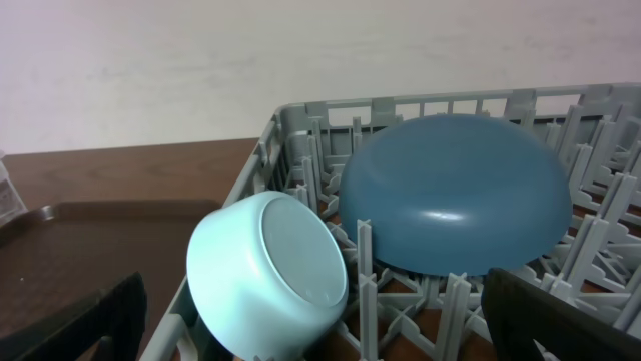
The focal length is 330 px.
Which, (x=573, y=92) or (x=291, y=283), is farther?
(x=573, y=92)

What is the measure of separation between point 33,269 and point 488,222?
46.1cm

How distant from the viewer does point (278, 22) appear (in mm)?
523

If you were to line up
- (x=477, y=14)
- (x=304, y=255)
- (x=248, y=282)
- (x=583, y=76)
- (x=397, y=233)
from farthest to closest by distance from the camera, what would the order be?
(x=583, y=76) → (x=477, y=14) → (x=397, y=233) → (x=304, y=255) → (x=248, y=282)

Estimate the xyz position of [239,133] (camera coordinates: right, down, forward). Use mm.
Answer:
(-148, -86, 622)

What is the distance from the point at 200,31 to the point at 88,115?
289 millimetres

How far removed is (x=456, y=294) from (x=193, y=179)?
1.385 feet

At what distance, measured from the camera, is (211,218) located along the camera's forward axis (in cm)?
21.2

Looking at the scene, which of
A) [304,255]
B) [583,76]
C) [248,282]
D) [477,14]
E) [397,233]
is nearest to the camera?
[248,282]

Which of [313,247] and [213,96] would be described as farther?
[213,96]

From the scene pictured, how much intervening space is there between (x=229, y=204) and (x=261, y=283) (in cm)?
10.5

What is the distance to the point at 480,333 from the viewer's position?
236 millimetres

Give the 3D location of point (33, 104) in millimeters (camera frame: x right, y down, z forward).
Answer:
(-543, -141, 616)

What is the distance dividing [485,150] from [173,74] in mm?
524

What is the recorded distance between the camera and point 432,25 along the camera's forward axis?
1.678 feet

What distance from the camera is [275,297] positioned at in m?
0.17

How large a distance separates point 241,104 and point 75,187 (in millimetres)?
304

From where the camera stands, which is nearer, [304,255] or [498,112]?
[304,255]

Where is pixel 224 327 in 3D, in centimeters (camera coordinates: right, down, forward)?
(-5.1, 8.2, 17.8)

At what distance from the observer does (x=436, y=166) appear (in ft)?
0.86

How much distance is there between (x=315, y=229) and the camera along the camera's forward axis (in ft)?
0.79

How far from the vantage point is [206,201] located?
44.5 centimetres

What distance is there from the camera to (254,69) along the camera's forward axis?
562 mm
